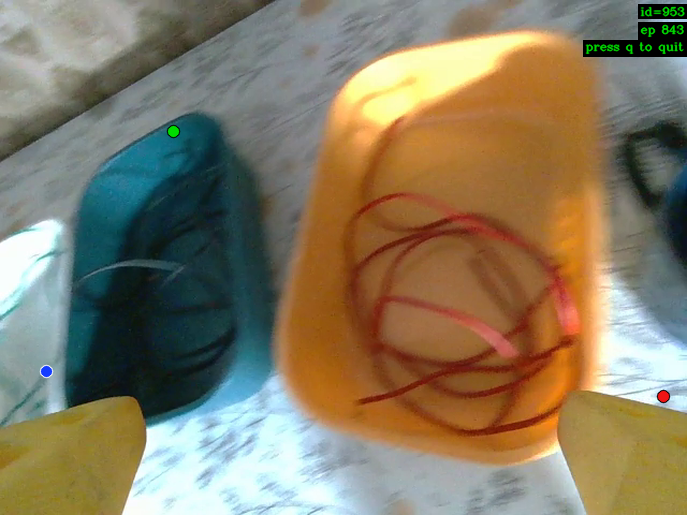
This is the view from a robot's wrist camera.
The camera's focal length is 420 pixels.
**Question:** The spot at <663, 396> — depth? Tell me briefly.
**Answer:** The depth is 22 centimeters.

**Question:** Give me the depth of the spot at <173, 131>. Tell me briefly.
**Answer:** 36 centimeters, roughly.

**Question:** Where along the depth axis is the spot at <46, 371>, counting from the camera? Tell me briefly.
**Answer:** I'd say 41 centimeters.

